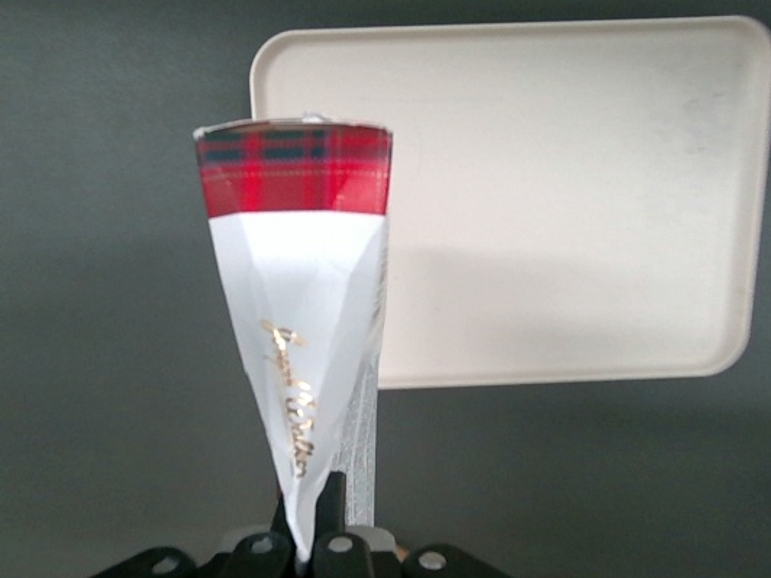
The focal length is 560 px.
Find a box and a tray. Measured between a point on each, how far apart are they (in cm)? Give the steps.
Box: pixel (299, 355), depth ≈ 12.2 cm
Tray: pixel (567, 194), depth ≈ 42.4 cm
Difference in the image plane ≈ 20.2 cm
Depth difference = 42.4 − 12.2 = 30.2 cm
Straight-line distance = √(difference in the image plane² + depth difference²) = √(20.2² + 30.2²) = 36.3 cm
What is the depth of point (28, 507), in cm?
47.4
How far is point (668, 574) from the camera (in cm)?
48.9
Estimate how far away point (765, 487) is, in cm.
47.3
